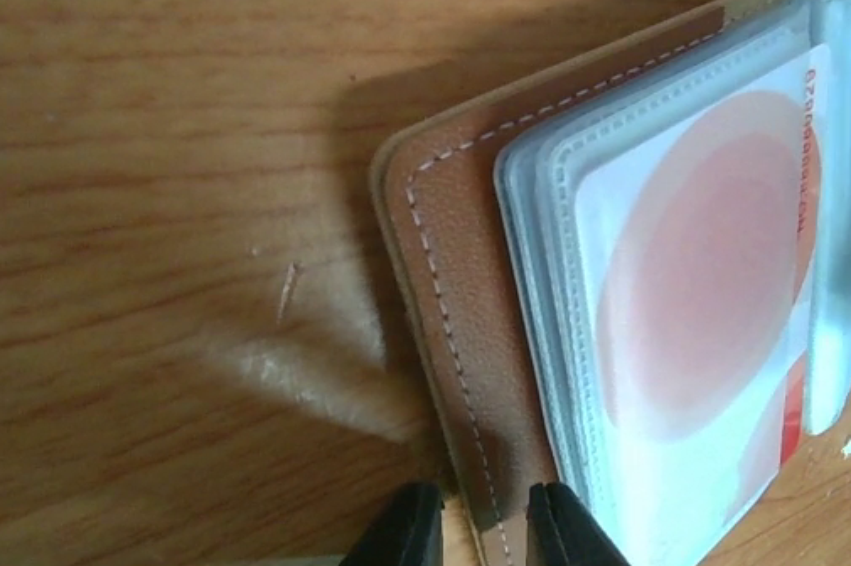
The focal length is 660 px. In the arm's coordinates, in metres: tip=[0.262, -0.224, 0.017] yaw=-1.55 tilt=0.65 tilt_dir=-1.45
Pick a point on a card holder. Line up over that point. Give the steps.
Card holder: pixel (435, 196)
Where the gripper would land: (479, 521)
Gap right in the image ≈ -0.007 m
Gap up in the image ≈ 0.049 m
Image right, in the arm's axes = (cos(yaw), sin(yaw)) = (cos(-1.55), sin(-1.55)) = (0.021, -1.000)
Image up, in the arm's axes = (-sin(yaw), cos(yaw)) = (1.000, 0.021)
Move = gap right × image right + gap up × image up = -0.007 × (0.021, -1.000) + 0.049 × (1.000, 0.021) = (0.049, 0.008) m
Target = tip + move = (0.262, -0.224) + (0.049, 0.008) = (0.311, -0.216) m
Distance to move = √(0.049² + 0.008²) = 0.050 m
Lined up already (within 0.02 m)? 0.050 ≥ 0.02, so no
